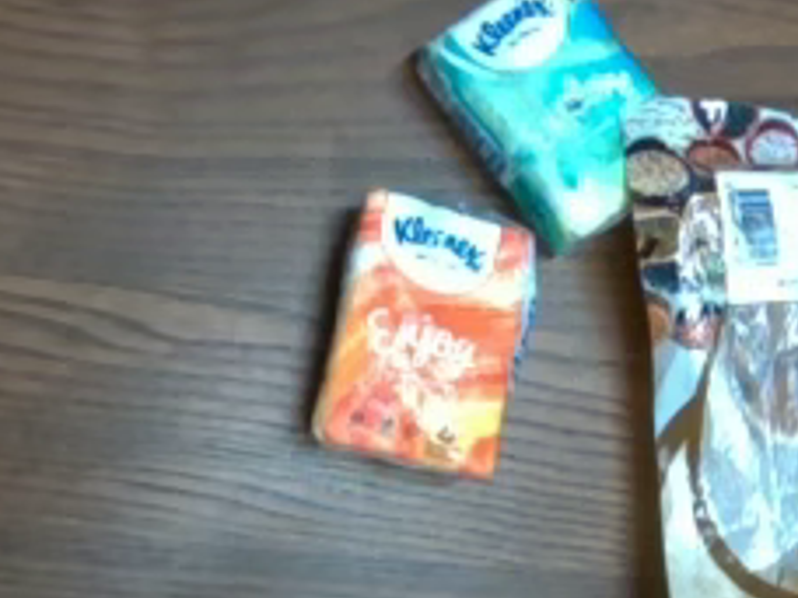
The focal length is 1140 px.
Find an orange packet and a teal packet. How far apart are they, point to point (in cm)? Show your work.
Orange packet: pixel (439, 292), depth ≈ 32.0 cm
Teal packet: pixel (537, 82), depth ≈ 33.8 cm
Gap in the image plane ≈ 7.0 cm
Depth gap = 33.8 - 32.0 = 1.8 cm
Distance = sqrt(gap in the image plane^2 + depth gap^2) = sqrt(7.0^2 + 1.8^2) = 7.2 cm
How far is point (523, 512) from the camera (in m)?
0.349
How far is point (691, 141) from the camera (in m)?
0.345
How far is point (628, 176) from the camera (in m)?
0.342
